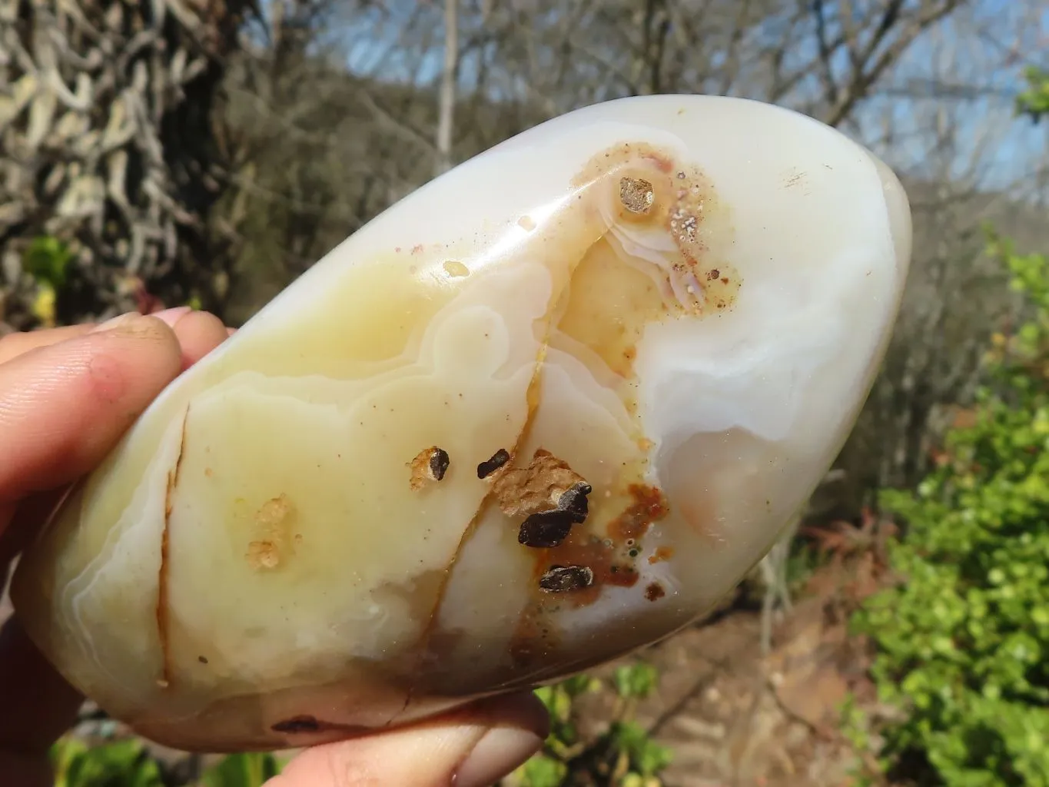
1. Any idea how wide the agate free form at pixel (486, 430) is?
Roughly 0.061 m.
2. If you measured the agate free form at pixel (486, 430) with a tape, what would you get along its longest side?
Estimated 0.120 m.
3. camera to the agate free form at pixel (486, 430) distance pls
It's about 0.116 m away.
